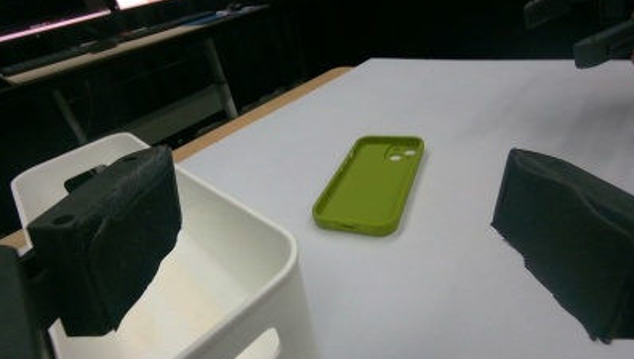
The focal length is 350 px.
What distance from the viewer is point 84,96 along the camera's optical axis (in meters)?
1.673

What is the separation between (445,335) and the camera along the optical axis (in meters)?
0.206

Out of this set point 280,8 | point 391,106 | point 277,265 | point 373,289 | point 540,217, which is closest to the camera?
point 540,217

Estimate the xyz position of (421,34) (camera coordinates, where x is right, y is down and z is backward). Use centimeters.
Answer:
(39.4, -54.6, -130.6)

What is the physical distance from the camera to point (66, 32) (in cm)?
149.0

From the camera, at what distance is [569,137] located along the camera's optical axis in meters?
0.355

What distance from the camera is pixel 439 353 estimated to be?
0.198 meters

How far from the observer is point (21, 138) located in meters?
1.569

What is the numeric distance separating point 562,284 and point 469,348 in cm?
14.8

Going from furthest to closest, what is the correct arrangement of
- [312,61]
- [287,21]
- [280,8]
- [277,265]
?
[287,21] → [312,61] → [280,8] → [277,265]

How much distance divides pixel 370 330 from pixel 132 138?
261 millimetres

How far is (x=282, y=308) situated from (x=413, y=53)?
140.9 centimetres

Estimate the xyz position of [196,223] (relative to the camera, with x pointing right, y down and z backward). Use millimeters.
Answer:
(-95, 34, -271)

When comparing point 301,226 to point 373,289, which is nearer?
point 373,289

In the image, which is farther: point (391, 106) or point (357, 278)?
point (391, 106)

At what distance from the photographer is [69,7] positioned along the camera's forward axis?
55.26 inches

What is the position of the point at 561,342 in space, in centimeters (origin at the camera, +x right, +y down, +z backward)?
(13.3, 8.9, -19.1)

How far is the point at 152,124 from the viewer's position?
1783 millimetres

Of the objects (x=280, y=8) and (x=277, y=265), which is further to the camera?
(x=280, y=8)

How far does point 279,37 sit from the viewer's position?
103.65 inches

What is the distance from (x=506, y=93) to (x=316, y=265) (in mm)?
373

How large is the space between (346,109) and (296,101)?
11.6 centimetres

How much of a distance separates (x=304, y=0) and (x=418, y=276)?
4.969ft
